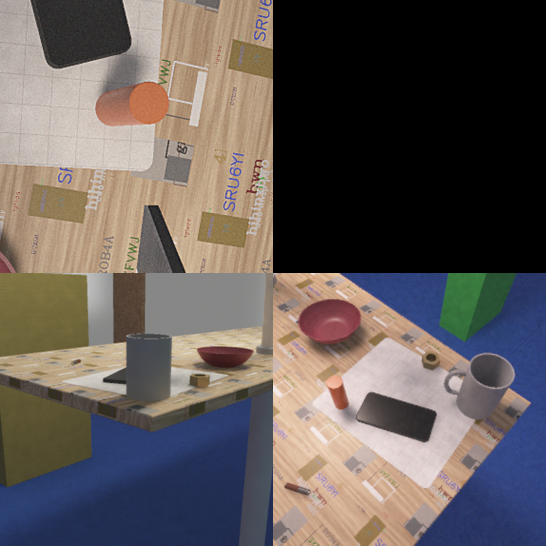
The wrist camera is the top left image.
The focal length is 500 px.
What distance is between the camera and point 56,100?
1.356ft

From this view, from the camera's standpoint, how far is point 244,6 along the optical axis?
0.482 metres

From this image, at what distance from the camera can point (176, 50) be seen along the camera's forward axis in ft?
1.499

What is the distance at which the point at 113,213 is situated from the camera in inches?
17.12

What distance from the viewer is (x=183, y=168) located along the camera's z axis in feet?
1.510
